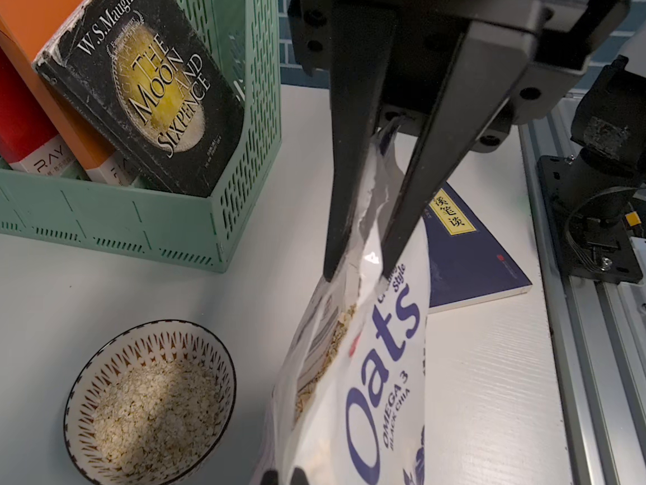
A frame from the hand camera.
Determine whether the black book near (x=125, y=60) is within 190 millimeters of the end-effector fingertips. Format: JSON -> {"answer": false}
